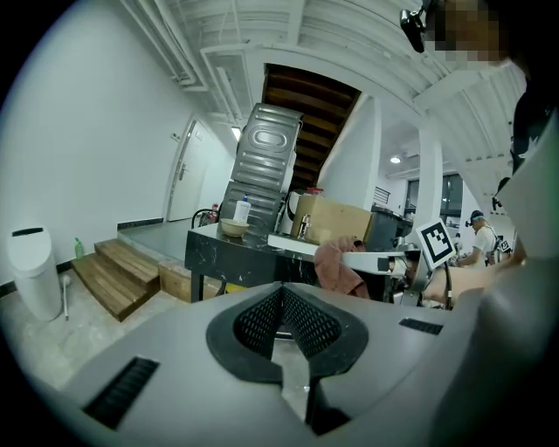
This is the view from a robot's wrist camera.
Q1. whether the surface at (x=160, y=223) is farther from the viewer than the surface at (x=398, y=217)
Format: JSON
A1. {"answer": true}

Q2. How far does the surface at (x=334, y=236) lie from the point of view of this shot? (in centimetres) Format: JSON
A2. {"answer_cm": 97.7}

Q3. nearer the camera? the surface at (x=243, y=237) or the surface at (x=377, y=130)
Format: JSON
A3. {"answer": "surface at (x=243, y=237)"}

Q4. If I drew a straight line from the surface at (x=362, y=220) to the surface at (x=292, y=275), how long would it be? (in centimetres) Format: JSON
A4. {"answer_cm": 85.1}

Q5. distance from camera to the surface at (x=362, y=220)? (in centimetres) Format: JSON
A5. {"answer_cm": 98.2}

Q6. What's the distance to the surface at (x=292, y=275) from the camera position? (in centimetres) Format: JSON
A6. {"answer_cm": 44.1}

